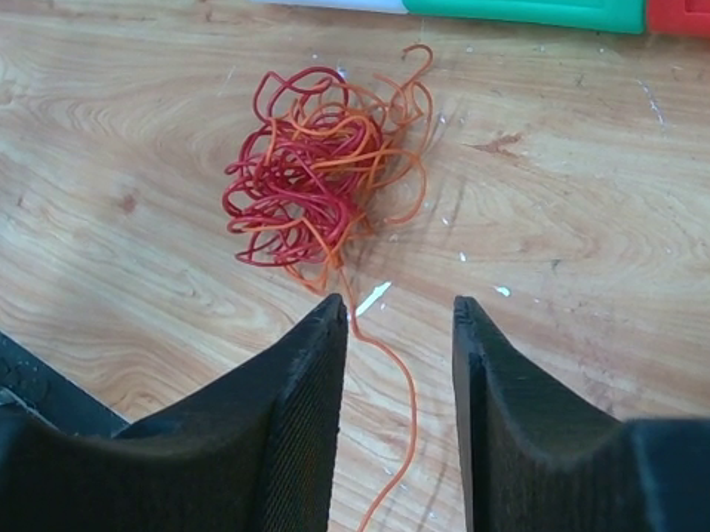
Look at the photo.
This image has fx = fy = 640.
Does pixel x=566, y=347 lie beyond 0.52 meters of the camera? no
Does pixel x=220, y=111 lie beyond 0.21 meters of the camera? yes
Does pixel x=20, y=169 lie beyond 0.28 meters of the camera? yes
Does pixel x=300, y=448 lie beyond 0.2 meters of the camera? no
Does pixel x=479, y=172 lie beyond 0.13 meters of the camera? yes
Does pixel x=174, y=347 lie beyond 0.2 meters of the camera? yes
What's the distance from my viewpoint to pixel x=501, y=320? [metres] around 0.271 meters
